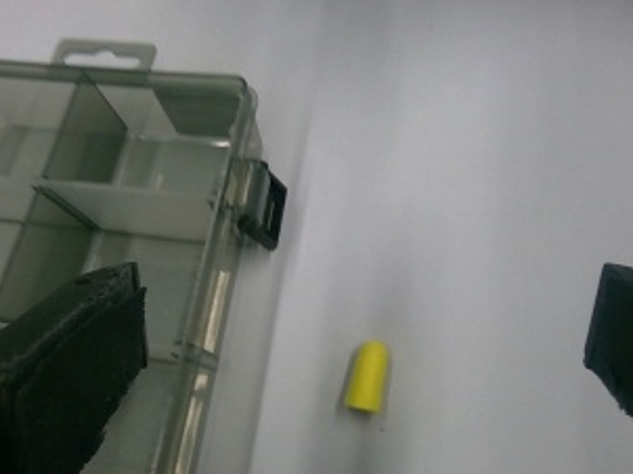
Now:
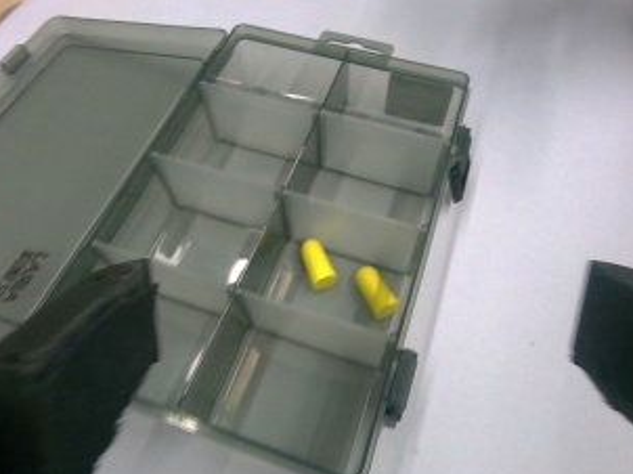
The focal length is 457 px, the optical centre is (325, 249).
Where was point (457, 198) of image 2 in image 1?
[270, 243]
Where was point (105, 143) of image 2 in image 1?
out of view
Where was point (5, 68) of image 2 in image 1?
out of view
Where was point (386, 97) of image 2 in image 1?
[167, 116]
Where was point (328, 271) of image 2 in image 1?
hidden
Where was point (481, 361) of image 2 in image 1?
[318, 460]
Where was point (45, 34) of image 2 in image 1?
out of view
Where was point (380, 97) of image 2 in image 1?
[162, 116]
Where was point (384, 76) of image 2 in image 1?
[149, 94]
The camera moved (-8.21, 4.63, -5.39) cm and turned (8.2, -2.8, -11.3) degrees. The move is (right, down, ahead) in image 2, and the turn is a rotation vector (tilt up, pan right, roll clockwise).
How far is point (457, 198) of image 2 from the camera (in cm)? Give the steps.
Same point in image 1: (270, 243)
Lens distortion: small
With the camera's turn undone = (270, 243) rotated by (-8.2, 2.8, 11.3) degrees = (288, 300)
Disparity in x = 288 - 457 = -169 px
Pixels from centre = 288 - 325 = -37 px
Depth = (focal length * move right - pixels from centre * move ahead) / disparity = (457 * (-8.21) - (-37) * (-5.39)) / (-169) = (-3751.97 - 199.43) / (-169) = -3951.4 / (-169) = 23.4 cm
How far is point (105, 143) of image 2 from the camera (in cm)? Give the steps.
Same point in image 1: out of view, so can't triangulate
Depth by eye ≈ 25.3 cm
